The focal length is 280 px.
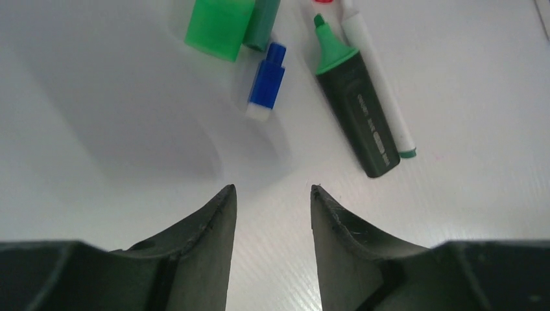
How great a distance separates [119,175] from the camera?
5.70 inches

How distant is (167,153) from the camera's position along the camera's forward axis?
0.148 metres

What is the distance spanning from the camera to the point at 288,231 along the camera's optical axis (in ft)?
0.573

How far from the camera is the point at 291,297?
185 millimetres

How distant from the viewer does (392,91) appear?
0.163m

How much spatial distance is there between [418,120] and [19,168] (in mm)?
223

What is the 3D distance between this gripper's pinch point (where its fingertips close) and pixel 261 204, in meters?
0.022

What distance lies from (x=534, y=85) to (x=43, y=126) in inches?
12.01

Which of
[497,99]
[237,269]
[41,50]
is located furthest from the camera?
[497,99]

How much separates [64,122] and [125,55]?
0.044 metres

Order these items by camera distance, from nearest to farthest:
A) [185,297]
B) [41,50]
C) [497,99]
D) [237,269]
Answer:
[185,297], [41,50], [237,269], [497,99]

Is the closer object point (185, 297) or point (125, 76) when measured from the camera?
point (185, 297)

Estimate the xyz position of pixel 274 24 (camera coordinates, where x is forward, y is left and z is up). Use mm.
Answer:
(148, 1, 71)

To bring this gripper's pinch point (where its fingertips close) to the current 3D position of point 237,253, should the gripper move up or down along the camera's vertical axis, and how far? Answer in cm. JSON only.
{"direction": "down", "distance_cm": 4.2}

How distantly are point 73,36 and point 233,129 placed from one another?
0.085 meters

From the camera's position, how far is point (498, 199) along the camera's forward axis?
0.695ft

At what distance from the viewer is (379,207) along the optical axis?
0.187 m

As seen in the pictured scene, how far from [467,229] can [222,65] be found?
0.213 meters

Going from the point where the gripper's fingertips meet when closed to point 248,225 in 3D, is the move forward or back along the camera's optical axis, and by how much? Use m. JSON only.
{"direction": "forward", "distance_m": 0.018}

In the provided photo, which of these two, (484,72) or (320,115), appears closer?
(320,115)

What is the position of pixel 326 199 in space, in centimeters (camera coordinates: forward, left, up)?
(11.9, -2.1, -1.8)

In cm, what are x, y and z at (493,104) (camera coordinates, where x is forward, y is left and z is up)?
(19.3, -15.1, 3.6)

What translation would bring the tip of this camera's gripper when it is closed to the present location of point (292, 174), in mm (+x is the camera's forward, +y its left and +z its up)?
(18, -11, 7)

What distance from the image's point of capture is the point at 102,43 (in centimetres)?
13.1

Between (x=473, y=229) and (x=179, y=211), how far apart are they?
21.5 centimetres

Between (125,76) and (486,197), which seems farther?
(486,197)

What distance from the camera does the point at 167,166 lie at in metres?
0.150
